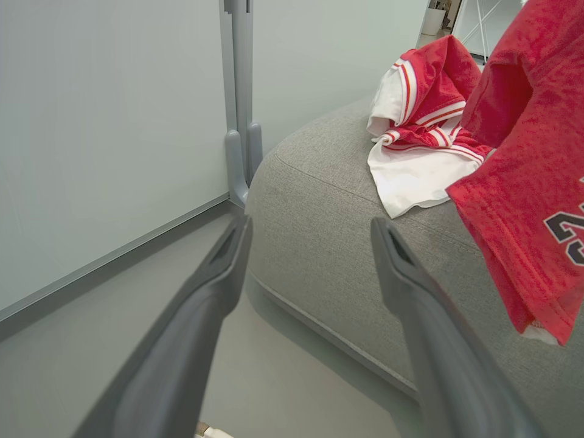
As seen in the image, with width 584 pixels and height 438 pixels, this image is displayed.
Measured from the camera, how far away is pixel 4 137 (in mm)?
365

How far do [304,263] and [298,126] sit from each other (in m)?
0.550

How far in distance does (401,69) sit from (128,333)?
0.588 meters

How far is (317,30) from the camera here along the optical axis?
0.708 m

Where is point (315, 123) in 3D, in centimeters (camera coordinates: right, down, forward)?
(3.7, -15.0, 46.2)

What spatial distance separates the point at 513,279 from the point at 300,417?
0.378 meters

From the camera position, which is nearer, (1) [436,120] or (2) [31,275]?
(1) [436,120]

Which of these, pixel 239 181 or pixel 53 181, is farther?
pixel 239 181

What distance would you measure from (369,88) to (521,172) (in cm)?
98.4

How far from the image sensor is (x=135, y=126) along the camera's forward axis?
489mm

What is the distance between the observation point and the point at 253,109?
0.680 metres

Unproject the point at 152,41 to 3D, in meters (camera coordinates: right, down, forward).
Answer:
(-0.212, -0.273, 0.447)

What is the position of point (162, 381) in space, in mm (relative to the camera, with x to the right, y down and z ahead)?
(-25, 31, 58)

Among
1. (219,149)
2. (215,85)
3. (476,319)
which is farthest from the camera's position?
(219,149)

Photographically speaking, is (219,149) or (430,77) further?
(219,149)

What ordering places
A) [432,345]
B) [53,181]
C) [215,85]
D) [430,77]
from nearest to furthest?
[432,345]
[430,77]
[53,181]
[215,85]

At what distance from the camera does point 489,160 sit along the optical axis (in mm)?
207

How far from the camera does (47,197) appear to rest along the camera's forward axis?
436mm

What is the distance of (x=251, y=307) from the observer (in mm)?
580

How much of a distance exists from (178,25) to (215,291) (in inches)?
20.96

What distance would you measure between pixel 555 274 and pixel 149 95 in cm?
55.5

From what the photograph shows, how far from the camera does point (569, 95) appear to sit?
0.167 m

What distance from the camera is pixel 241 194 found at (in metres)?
0.726
